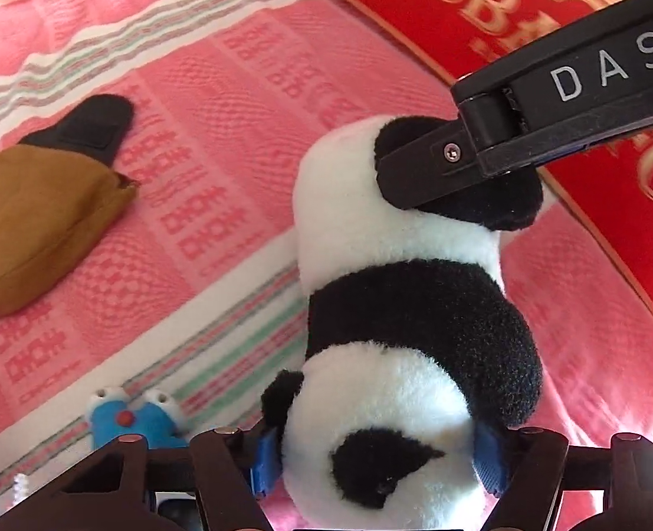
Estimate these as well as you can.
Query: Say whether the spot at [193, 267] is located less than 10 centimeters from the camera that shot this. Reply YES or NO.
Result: NO.
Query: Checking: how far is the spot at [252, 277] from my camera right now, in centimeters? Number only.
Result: 20.8
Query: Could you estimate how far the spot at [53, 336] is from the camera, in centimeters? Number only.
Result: 18.0
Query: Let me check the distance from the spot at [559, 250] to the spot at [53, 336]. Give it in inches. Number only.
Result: 10.9
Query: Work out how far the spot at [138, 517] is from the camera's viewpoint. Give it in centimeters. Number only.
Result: 6.1
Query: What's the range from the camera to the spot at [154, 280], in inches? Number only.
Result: 7.9
